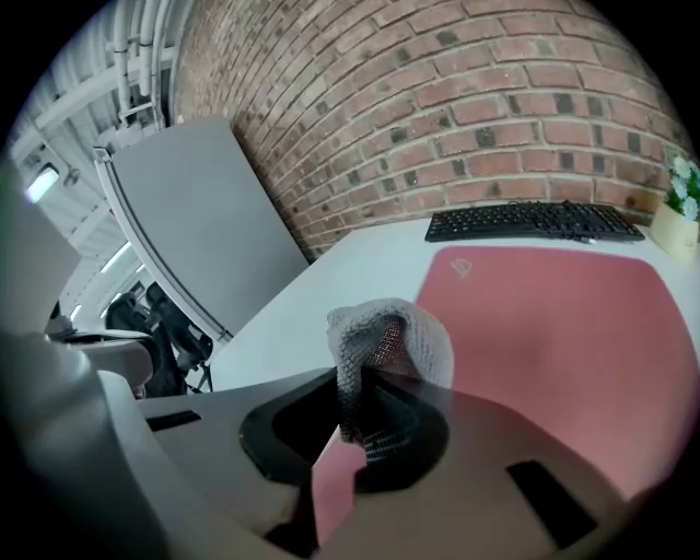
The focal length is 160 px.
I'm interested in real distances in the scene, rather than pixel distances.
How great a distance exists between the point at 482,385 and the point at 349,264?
32.7 cm

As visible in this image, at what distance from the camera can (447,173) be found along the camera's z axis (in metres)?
0.310

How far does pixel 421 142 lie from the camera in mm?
294

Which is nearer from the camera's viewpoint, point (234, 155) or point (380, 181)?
point (380, 181)

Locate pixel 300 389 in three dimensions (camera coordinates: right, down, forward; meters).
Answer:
(-0.025, 0.052, 0.071)

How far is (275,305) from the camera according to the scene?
0.375 metres

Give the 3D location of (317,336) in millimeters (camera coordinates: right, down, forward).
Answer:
(-49, 76, 233)

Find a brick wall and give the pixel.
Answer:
[491,111]

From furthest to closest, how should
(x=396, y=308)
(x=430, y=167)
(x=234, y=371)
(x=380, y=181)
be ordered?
(x=380, y=181), (x=430, y=167), (x=234, y=371), (x=396, y=308)

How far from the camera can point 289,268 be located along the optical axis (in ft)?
2.438

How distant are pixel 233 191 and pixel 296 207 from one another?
27.6 cm

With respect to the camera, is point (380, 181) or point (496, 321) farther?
point (380, 181)

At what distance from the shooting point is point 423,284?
0.223m

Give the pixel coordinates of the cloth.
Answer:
(387, 335)

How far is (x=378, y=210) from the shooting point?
488mm

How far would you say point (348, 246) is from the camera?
1.555ft

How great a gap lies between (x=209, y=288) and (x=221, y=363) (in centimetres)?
35.8

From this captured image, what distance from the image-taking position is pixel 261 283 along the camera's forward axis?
649mm

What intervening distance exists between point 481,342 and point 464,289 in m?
0.078
